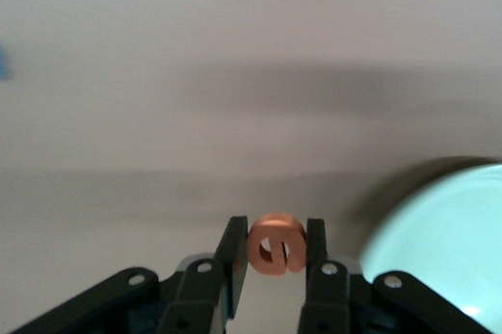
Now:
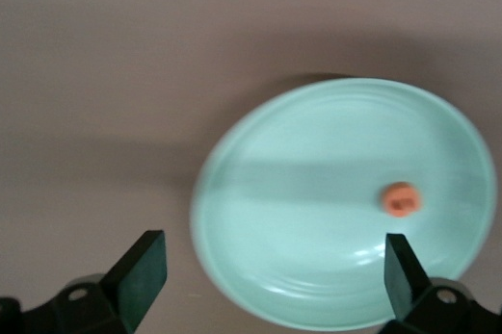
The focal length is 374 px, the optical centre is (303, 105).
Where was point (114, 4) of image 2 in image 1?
[279, 105]
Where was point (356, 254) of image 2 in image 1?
hidden
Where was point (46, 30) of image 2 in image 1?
[214, 130]
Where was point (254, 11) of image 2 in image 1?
[400, 106]
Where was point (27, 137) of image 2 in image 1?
[180, 229]
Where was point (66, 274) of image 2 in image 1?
out of view
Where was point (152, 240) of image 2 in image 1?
on the gripper
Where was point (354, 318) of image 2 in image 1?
out of view
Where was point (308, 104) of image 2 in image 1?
[444, 186]
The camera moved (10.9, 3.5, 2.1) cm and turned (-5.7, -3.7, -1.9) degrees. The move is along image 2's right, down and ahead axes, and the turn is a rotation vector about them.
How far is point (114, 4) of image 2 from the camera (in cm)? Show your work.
In image 1: (279, 105)
Lens distortion: small
Corrected for the turn = (279, 105) rotated by (5.7, 3.7, 1.9) degrees = (304, 67)
Shift in x = 304 - 114 = 190 px
Pixels from centre = 304 - 303 = 1 px
Depth = (focal length * move right - pixels from centre * move ahead) / shift = (374 * 10.9 - 1 * 2.1) / 190 = (4076.6 - 2.1) / 190 = 4074.5 / 190 = 21.4 cm
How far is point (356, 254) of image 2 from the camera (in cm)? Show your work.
In image 1: hidden, so can't triangulate
Depth by eye: about 28.4 cm
